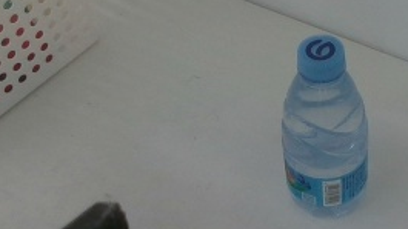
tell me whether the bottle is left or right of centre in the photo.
right
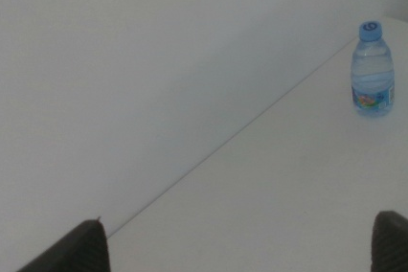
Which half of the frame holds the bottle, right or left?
right
